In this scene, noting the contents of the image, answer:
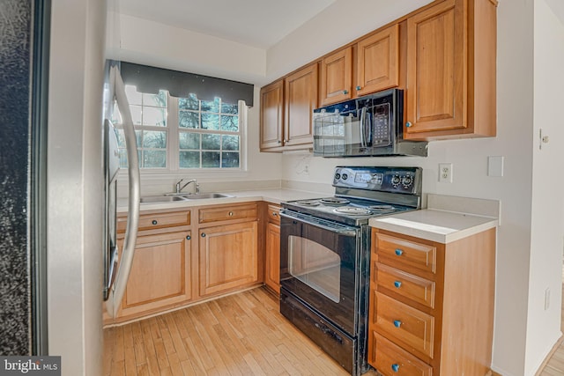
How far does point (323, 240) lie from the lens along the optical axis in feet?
5.96

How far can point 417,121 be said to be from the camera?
1676 mm

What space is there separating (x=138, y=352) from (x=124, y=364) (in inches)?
4.6

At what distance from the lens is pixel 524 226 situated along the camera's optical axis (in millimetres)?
1501

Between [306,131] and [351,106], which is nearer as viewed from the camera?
[351,106]

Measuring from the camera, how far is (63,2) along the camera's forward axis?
0.44 meters

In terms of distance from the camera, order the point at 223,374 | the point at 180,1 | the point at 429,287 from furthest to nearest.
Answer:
1. the point at 180,1
2. the point at 223,374
3. the point at 429,287

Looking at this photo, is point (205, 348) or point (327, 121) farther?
point (327, 121)

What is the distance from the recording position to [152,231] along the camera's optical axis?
2172 mm

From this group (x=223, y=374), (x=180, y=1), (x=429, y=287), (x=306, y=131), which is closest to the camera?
(x=429, y=287)

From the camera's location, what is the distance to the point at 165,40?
236 cm

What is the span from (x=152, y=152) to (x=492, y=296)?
2913 millimetres

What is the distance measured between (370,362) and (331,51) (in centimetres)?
219

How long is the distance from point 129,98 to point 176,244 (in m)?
1.49

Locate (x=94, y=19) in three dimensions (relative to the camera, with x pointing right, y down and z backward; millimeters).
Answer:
(-332, -298, -501)

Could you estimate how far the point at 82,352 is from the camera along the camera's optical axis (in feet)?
1.55

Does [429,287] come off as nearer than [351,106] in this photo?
Yes

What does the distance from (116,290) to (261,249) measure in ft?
6.64

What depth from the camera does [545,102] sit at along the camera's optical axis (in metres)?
1.59

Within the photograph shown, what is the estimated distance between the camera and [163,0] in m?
2.01

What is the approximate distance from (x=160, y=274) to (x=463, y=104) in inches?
91.9

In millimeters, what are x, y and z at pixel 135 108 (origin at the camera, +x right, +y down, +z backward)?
(-1415, -765, -2727)

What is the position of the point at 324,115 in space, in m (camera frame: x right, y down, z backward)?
(0.35, -0.59, -2.29)
